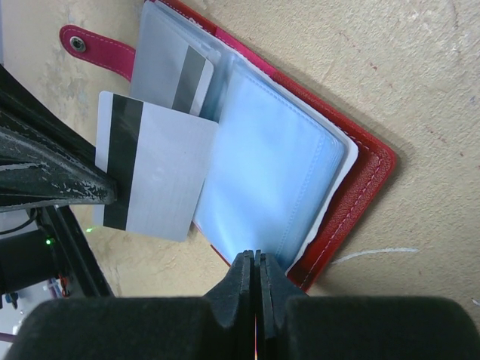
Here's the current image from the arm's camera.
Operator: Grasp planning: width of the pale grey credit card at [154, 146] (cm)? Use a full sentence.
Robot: The true width of the pale grey credit card at [154, 146] is 5.3 cm.
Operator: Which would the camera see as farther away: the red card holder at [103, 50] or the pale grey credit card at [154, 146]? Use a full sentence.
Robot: Of the two, the red card holder at [103, 50] and the pale grey credit card at [154, 146], the farther is the red card holder.
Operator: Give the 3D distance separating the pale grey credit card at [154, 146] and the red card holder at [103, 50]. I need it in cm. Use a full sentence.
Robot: Going straight from the pale grey credit card at [154, 146] to the red card holder at [103, 50] covers 9.9 cm.
